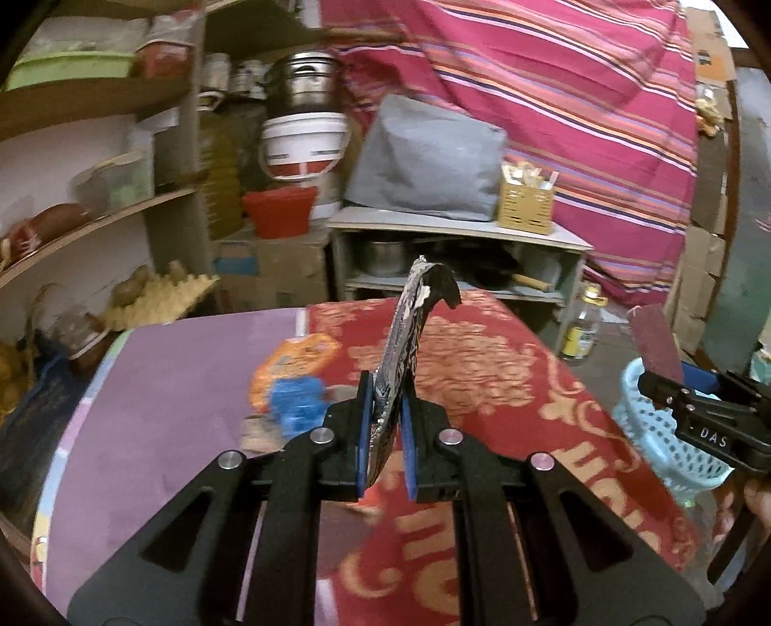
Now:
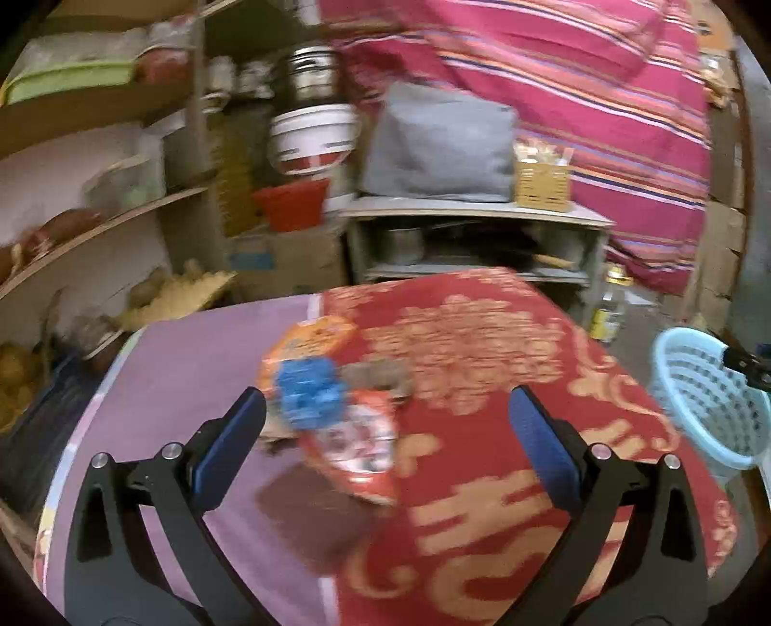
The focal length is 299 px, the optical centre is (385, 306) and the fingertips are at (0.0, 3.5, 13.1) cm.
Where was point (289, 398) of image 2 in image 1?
[288, 420]
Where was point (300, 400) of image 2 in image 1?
[298, 423]
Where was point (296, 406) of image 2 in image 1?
[294, 428]
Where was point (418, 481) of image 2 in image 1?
[400, 494]
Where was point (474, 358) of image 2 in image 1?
[452, 380]
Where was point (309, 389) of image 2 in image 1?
[306, 413]
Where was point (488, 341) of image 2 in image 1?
[466, 364]
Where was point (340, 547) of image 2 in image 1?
[335, 552]
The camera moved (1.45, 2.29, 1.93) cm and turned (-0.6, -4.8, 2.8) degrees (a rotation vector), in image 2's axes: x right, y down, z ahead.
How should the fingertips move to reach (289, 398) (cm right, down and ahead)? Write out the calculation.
Match in image 1: (288, 420)
Lens distortion: too large to triangulate
Estimated depth ≈ 18.3 cm
Right of the camera ≈ -6.4 cm
Down from the camera ≈ 6.1 cm
From the fingertips = (right, down, depth) − fingertips = (-6.4, 6.1, 18.3) − (0.0, 3.5, 13.1) = (-6.4, 2.6, 5.2) cm
Would the fingertips close on that exact spot? no
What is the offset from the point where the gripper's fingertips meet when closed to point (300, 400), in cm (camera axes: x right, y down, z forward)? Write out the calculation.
Match in image 1: (298, 423)
Lens distortion: small
Without the rotation = (298, 423) rotated by (0.6, 4.8, -2.8) degrees = (330, 421)
Disparity in x = 330 − 300 = 30 px
Pixels from centre = 330 − 385 = -55 px
Depth = (focal length × move right − pixels from centre × move ahead) / disparity = (299 × 1.45 − (-55) × 1.93) / 30 = (433.55 − (-106.15)) / 30 = 539.7 / 30 = 18.0 cm
Right of the camera ≈ -5.5 cm
Down from the camera ≈ 6.1 cm
From the fingertips = (right, down, depth) − fingertips = (-5.5, 6.1, 18.0) − (0.0, 3.5, 13.1) = (-5.5, 2.6, 4.9) cm
Would the fingertips close on that exact spot? no
